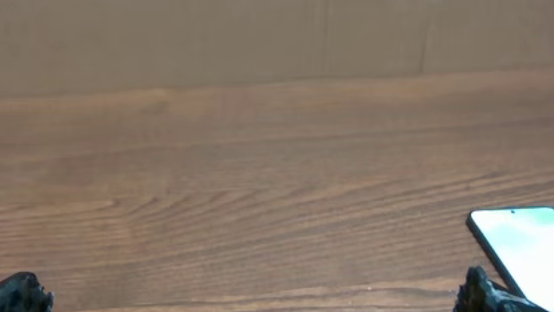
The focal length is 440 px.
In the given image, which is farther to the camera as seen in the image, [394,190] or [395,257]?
[394,190]

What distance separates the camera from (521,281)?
305 millimetres

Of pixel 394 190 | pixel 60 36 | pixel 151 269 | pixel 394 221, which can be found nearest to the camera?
pixel 151 269

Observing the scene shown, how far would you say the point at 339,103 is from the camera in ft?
1.830

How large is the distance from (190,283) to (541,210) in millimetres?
287

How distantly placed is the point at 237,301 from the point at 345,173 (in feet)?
0.588

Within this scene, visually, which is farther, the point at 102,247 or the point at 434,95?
the point at 434,95

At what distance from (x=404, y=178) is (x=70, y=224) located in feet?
0.997

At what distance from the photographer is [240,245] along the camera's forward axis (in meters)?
0.343

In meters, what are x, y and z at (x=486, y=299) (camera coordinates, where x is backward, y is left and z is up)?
(-0.090, -0.042, -0.029)

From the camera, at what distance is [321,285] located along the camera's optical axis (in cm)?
31.0

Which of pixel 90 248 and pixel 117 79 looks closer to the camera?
pixel 90 248

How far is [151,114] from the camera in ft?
1.752

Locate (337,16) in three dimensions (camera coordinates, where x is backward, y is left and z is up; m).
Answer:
(-0.590, -0.082, 0.189)

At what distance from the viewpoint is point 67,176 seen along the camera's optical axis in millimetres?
422

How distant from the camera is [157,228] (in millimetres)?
360

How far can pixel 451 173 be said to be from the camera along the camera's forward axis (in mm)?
427

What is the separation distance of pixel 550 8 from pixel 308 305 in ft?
1.902

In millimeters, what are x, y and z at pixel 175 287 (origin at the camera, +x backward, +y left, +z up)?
(-309, 72, -93)

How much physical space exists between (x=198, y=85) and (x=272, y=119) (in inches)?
5.93

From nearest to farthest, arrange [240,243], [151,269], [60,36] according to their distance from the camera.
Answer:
1. [151,269]
2. [240,243]
3. [60,36]

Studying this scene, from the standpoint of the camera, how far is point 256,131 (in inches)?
19.57

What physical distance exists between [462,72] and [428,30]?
0.274ft
